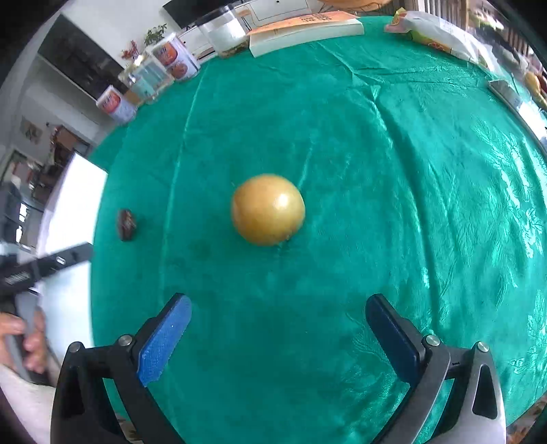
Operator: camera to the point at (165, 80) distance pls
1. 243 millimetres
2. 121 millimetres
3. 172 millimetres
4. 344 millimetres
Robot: 4
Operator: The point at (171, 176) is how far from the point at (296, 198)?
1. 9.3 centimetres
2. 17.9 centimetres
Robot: 2
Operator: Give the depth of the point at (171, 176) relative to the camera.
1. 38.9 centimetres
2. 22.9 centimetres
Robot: 2
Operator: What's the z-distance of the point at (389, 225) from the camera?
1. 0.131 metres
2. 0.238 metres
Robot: 1
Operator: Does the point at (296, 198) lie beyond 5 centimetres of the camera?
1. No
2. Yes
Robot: 2
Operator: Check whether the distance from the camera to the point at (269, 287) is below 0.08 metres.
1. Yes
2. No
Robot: 2
